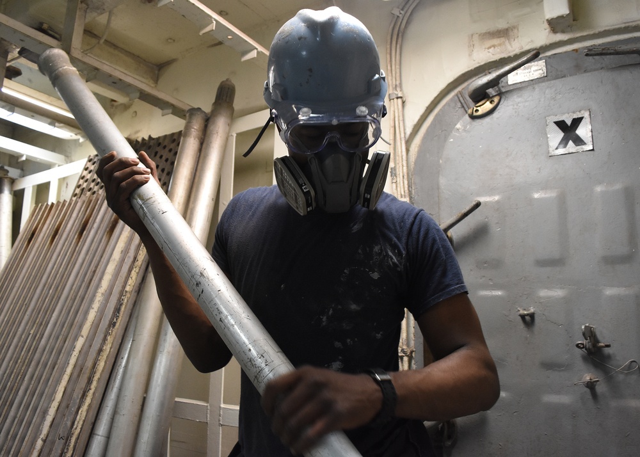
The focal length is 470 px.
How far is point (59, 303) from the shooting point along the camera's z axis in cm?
228

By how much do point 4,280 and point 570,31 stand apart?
3.25 metres

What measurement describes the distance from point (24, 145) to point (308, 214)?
11.5 feet

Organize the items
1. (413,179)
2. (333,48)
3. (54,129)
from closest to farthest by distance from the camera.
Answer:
(333,48)
(413,179)
(54,129)

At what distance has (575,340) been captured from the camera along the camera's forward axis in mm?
1637

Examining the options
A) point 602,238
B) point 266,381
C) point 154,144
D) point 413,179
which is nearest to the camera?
point 266,381

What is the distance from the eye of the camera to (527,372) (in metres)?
1.70

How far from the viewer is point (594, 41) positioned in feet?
5.88

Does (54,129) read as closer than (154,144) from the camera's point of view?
No

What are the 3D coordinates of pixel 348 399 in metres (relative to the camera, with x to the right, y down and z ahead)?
(0.04, 0.25, 0.70)

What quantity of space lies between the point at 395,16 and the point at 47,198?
3.18 metres

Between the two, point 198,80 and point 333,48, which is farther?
point 198,80

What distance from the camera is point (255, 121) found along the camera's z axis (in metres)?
2.55

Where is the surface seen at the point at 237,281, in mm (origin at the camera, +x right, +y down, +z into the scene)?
(-192, 124, 1087)

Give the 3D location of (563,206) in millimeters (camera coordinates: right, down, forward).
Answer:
(895, -81, 1720)

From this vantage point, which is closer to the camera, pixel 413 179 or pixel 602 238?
pixel 602 238

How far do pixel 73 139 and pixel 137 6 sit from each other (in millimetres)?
1679

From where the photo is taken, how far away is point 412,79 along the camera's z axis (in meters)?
2.15

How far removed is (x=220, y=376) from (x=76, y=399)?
0.64 meters

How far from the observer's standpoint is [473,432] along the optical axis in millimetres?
1735

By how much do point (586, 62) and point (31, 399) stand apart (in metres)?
2.65

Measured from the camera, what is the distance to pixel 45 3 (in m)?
2.49

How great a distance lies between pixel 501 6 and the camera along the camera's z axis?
1.97 meters
